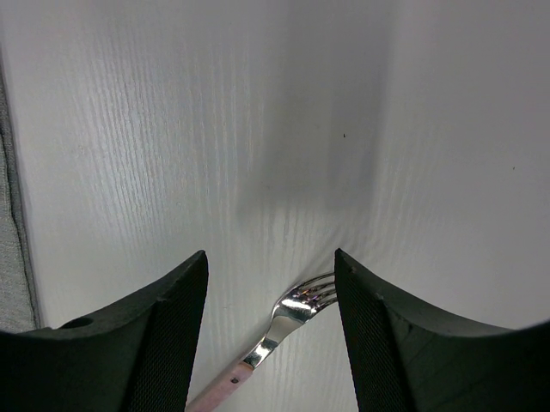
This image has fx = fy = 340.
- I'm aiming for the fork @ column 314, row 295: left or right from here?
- Right
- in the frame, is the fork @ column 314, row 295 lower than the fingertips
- Yes
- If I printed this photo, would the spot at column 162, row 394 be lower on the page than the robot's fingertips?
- Yes
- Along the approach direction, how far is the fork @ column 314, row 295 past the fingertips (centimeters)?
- ~0.5 cm
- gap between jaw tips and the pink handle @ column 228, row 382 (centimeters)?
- ~11.8 cm
